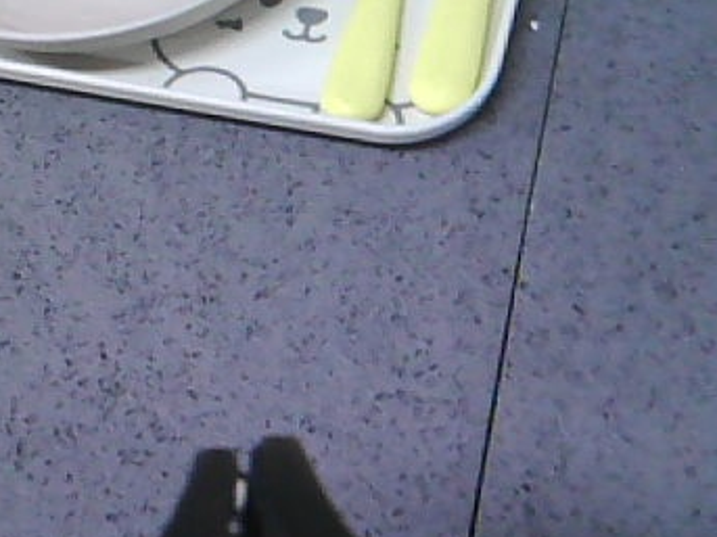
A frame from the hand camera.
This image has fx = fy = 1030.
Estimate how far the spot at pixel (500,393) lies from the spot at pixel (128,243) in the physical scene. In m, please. Approx. 0.13 m
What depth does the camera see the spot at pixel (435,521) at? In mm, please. Approx. 292 mm
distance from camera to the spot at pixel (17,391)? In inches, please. Approx. 12 in
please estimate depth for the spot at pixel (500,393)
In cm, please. Approx. 31 cm
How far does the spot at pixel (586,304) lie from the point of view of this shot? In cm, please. Approx. 32 cm
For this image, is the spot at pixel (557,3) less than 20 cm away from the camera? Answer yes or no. No
